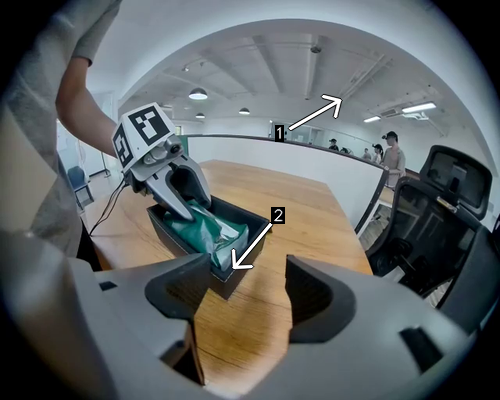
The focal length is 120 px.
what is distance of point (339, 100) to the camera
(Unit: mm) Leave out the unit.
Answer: 3523
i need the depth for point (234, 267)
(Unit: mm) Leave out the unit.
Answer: 127
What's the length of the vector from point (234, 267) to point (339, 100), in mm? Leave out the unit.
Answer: 6654
